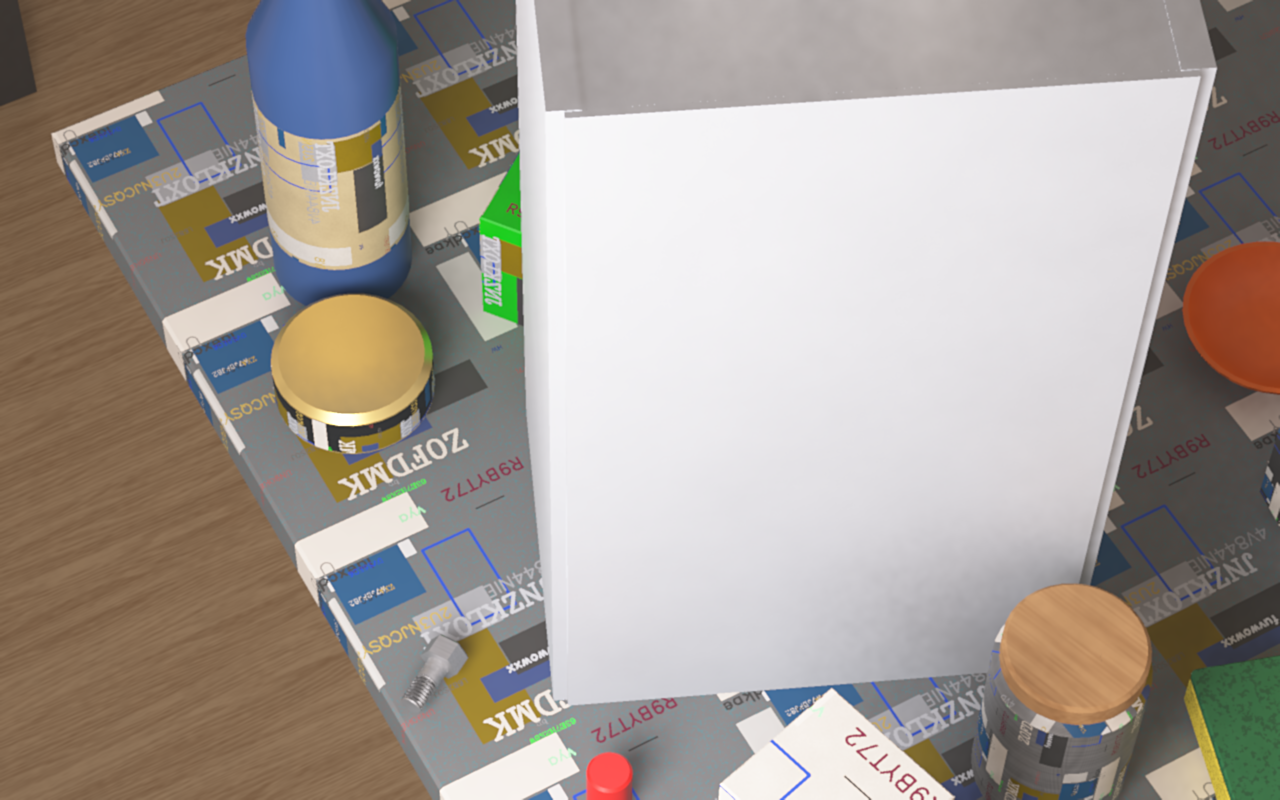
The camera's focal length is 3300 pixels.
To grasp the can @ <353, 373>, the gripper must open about 0.08 metres.
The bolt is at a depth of 1.65 metres.
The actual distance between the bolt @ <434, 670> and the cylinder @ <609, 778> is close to 0.11 metres.
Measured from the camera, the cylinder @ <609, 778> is 1.60 metres away.
